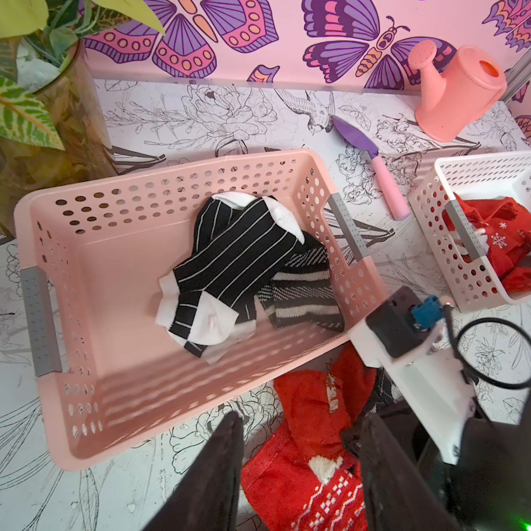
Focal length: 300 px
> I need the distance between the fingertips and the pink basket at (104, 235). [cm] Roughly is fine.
33
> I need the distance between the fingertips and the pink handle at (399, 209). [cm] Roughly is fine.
41
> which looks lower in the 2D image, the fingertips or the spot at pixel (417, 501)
the spot at pixel (417, 501)
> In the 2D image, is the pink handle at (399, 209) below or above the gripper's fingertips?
above
